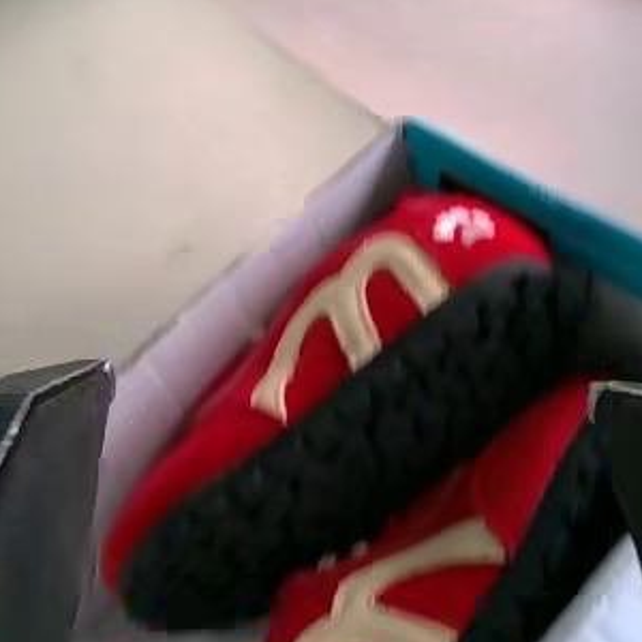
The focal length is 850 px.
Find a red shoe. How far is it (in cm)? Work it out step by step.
Location: (424, 332)
Endpoints: (127, 605), (531, 236)
Size in the image = √((531 − 127)² + (605 − 236)²) = 547 px
Physical size ≈ 15.6 cm
Distance from the camera = focal length × physical size ÷ size in the image = 850 × 15.6 ÷ 547 = 24.2 cm
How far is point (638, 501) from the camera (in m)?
0.093
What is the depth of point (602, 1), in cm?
37.0
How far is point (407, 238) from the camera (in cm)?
25.2
